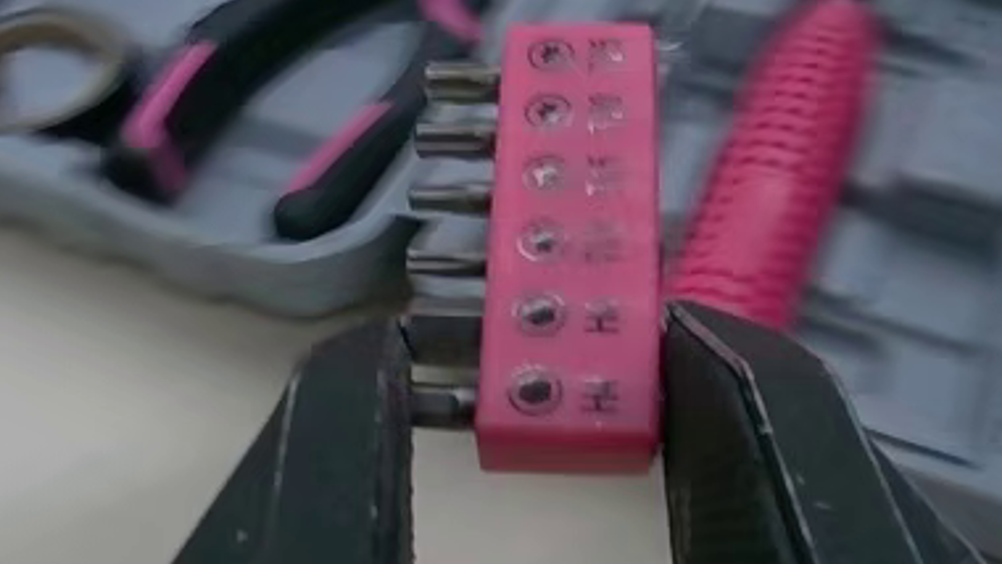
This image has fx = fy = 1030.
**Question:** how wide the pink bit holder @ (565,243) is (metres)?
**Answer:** I'd say 0.016 m.

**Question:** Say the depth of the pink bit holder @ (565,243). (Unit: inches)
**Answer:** Estimated at 3.8 in.

